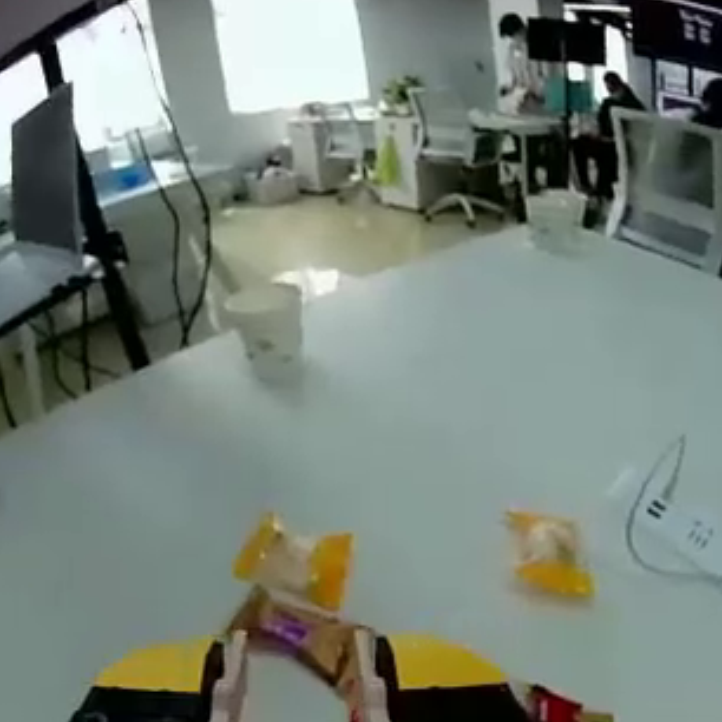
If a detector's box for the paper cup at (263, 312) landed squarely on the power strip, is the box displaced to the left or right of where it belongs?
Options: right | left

right

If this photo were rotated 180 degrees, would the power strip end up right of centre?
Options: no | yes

no

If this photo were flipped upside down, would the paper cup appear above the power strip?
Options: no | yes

no

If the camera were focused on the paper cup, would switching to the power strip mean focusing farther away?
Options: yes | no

no

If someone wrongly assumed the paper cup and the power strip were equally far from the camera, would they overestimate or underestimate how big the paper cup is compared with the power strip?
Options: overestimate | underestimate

underestimate

